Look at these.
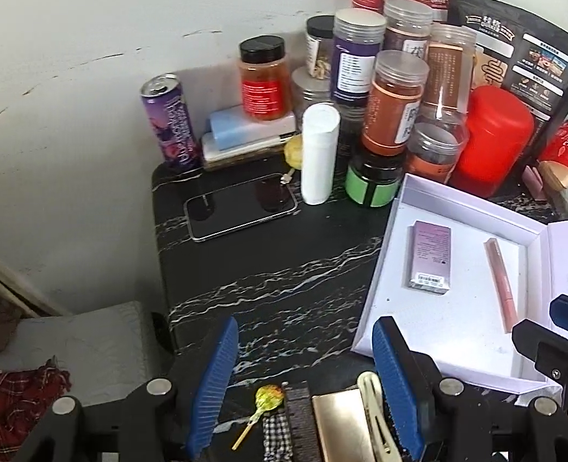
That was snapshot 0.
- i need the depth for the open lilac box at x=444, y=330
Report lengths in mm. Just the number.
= 340
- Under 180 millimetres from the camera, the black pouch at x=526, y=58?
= No.
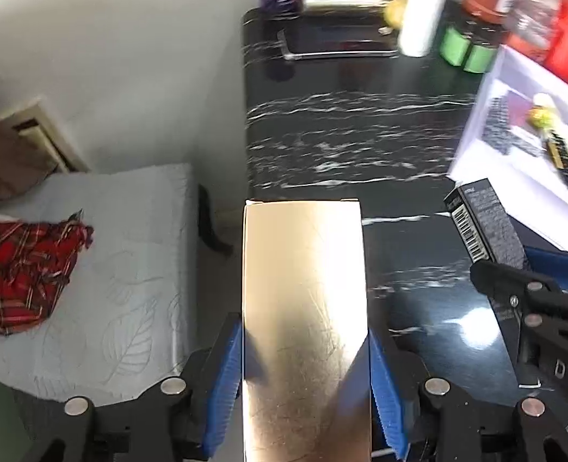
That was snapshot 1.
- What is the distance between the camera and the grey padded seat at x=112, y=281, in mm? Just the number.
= 543
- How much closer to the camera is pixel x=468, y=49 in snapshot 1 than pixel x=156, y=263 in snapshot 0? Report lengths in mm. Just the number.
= 386
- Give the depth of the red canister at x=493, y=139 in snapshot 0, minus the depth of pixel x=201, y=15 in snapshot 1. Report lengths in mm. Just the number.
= -95
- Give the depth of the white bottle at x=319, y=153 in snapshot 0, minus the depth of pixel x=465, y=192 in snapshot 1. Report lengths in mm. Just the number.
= 209
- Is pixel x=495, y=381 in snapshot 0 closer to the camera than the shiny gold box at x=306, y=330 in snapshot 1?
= No.
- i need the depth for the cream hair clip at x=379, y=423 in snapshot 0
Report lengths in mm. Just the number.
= 277
